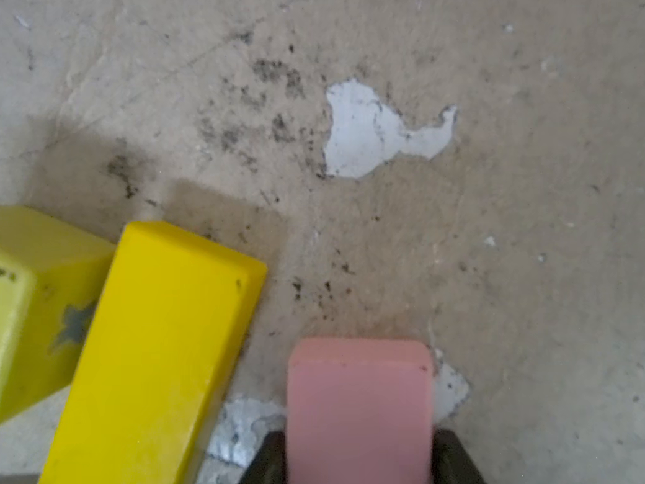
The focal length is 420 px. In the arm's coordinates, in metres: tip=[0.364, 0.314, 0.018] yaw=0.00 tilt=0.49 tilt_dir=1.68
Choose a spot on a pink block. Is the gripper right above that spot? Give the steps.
Pink block: at (358, 467)
Where the gripper would land: (353, 458)
Offset right in the image ≈ 0.002 m
Offset up in the image ≈ 0.004 m
Image right, in the arm's axes = (cos(yaw), sin(yaw)) = (cos(0.00), sin(0.00)) = (1.000, 0.000)
Image up, in the arm's axes = (-sin(yaw), cos(yaw)) = (0.000, 1.000)
Move = offset right · image right + offset up · image up = 0.002 · (1.000, 0.000) + 0.004 · (0.000, 1.000) = (0.002, 0.004) m
Goal = tip + move = (0.364, 0.314) + (0.002, 0.004) = (0.366, 0.318) m
Distance to move = √(0.002² + 0.004²) = 0.004 m
Lined up (within 0.02 m)? 0.004 < 0.02, so yes
